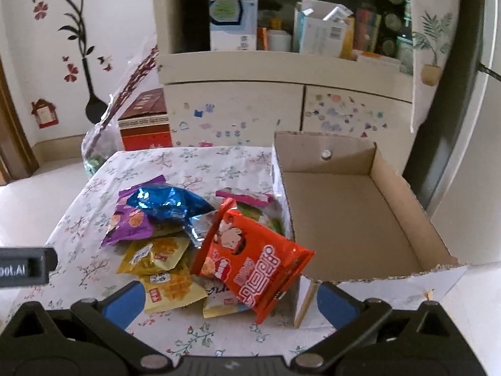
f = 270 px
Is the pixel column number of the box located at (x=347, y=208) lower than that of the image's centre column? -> no
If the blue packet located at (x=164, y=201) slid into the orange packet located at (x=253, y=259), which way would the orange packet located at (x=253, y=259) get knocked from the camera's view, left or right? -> right
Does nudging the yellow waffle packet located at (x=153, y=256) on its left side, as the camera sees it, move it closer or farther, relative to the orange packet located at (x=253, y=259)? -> closer
